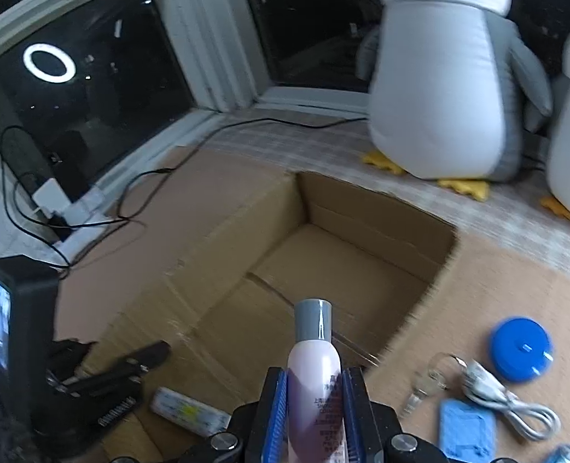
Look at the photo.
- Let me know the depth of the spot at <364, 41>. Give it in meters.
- around 0.349 m
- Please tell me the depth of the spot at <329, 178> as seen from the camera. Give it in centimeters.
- around 28.4 cm
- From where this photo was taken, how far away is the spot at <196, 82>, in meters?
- around 0.603 m
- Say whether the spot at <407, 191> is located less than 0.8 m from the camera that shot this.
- yes
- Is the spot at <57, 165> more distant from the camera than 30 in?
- no
